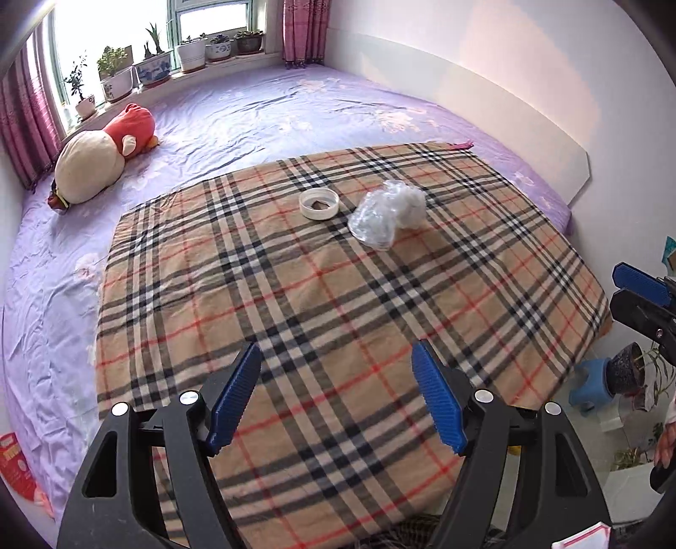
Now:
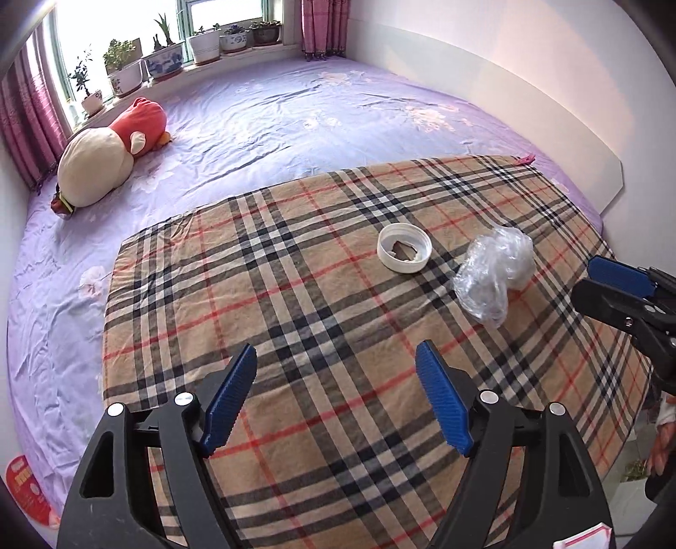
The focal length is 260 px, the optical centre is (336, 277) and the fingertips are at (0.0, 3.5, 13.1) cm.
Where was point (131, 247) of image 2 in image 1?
[129, 216]
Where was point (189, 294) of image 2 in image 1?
[169, 240]
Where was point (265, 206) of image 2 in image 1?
[228, 184]
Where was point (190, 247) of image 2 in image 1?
[173, 212]
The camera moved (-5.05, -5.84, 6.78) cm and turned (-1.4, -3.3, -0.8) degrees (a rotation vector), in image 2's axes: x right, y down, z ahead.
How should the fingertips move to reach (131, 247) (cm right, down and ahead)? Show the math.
Same point in image 1: (129, 216)
Lens distortion: too large to triangulate
Estimated depth ~ 19.1 cm
Right of the camera ~ -19.7 cm
Down from the camera ~ -2.9 cm
From the fingertips = (right, down, depth) - fingertips = (-19.7, -2.9, 19.1) - (0.0, 3.5, 13.1) = (-19.7, -6.4, 6.0) cm
Is that point where the fingertips would close? no
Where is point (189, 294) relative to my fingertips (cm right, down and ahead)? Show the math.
Same point in image 1: (169, 240)
Lens distortion: too large to triangulate
Estimated depth ~ 16.4 cm
Right of the camera ~ -10.5 cm
Down from the camera ~ 1.2 cm
From the fingertips = (right, down, depth) - fingertips = (-10.5, 1.2, 16.4) - (0.0, 3.5, 13.1) = (-10.5, -2.3, 3.3) cm
Is that point where the fingertips would close? no
